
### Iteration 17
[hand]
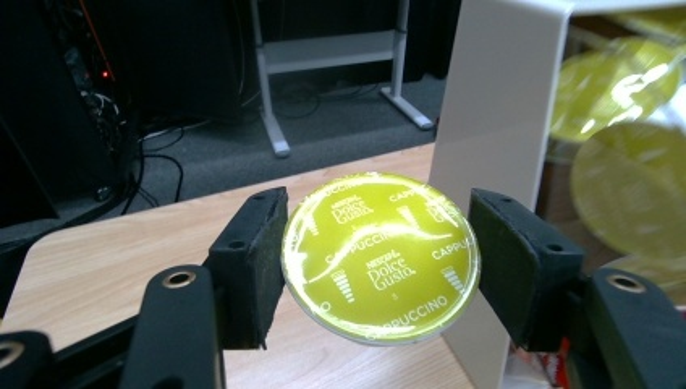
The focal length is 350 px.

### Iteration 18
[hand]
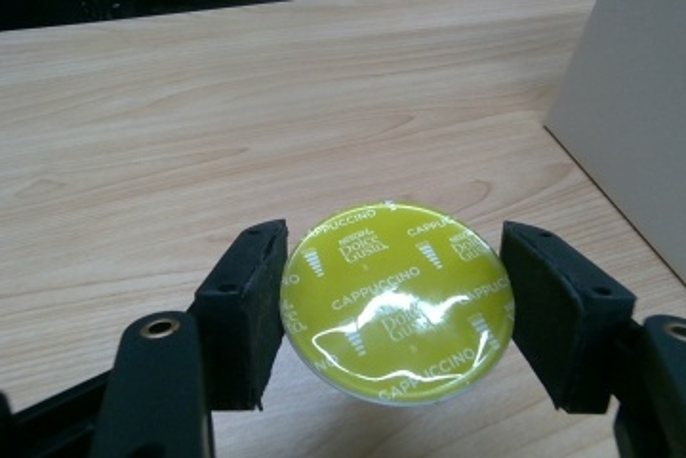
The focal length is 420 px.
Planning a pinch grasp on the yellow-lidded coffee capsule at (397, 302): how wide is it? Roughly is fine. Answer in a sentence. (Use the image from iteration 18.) The yellow-lidded coffee capsule at (397, 302) is approximately 0.05 meters in width.
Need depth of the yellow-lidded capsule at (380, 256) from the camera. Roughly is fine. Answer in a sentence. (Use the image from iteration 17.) The camera depth at the yellow-lidded capsule at (380, 256) is 0.09 meters.
